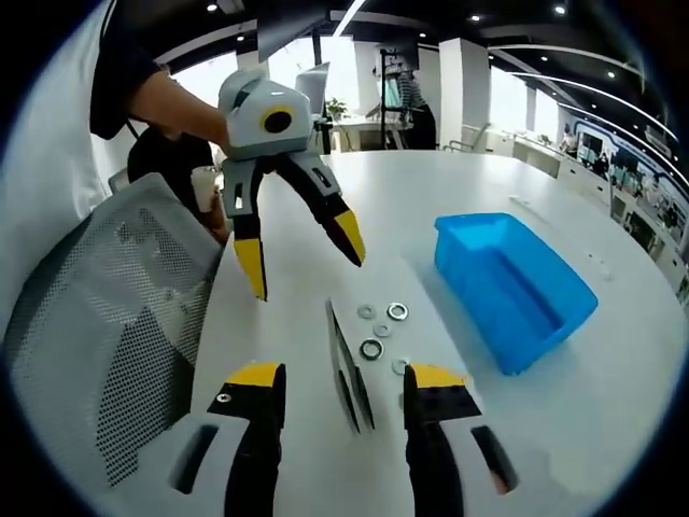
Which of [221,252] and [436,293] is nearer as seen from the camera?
[436,293]

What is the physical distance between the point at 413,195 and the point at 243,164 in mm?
316

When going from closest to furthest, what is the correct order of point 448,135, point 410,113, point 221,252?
point 221,252
point 410,113
point 448,135

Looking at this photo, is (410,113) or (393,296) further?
(410,113)

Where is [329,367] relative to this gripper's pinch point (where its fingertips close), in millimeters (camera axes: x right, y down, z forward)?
(-16, 16, 33)

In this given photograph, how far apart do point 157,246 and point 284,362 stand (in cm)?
20.0

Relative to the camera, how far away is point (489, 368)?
5.55 inches

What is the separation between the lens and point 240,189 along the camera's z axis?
175 mm

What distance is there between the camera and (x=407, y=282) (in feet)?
0.742

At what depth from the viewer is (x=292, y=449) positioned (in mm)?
108

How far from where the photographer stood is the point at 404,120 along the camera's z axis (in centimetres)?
186.5

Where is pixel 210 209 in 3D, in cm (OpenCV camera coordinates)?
(-47.9, -19.6, 68.4)

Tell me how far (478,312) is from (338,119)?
3150 millimetres

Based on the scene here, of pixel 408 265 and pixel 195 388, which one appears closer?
pixel 195 388

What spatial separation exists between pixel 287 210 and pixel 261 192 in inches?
5.89

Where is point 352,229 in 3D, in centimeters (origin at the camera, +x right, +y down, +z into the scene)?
(0.6, -3.1, 20.1)

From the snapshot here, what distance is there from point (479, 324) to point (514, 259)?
125 millimetres

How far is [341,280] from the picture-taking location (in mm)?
233

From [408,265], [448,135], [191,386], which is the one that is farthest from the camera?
[448,135]

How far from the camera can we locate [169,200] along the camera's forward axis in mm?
218

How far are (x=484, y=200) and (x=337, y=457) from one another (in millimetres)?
470

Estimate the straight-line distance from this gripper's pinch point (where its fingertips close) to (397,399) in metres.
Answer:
0.046

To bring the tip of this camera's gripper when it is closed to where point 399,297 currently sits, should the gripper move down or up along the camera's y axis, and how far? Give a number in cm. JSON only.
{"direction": "up", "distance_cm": 3.0}

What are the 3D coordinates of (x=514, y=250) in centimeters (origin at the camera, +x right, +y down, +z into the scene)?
(21.0, -1.8, 22.8)

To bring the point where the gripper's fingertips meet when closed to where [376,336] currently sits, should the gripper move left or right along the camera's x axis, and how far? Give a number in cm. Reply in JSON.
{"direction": "right", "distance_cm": 2.0}

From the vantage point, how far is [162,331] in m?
0.163

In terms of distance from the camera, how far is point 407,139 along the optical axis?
6.979 feet
